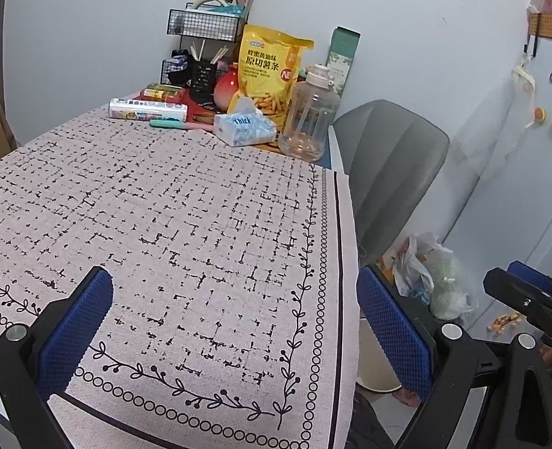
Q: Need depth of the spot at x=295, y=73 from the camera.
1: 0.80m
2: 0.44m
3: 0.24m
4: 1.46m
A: 1
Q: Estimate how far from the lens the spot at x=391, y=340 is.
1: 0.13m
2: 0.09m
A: 2
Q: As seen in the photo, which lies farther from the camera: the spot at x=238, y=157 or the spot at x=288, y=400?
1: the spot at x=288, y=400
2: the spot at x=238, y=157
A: 2
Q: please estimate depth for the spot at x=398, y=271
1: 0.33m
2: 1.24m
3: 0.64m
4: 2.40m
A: 2
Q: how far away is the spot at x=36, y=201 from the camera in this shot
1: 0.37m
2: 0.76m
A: 1
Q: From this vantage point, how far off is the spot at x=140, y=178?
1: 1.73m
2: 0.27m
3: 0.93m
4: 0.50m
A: 4
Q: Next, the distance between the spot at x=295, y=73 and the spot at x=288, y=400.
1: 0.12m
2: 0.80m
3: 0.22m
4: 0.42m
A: 2
